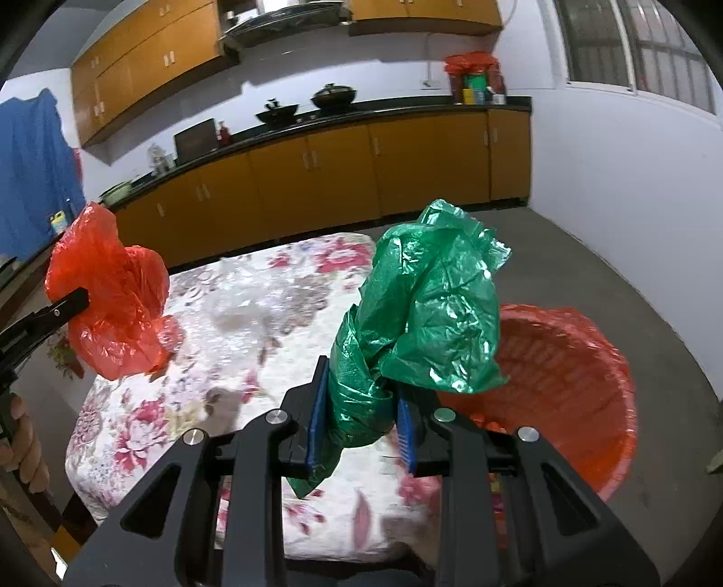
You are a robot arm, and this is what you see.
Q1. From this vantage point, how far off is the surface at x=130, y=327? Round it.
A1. 16 cm.

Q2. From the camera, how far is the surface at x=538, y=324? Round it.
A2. 31 cm.

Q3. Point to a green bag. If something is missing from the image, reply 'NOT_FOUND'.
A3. x=429, y=307

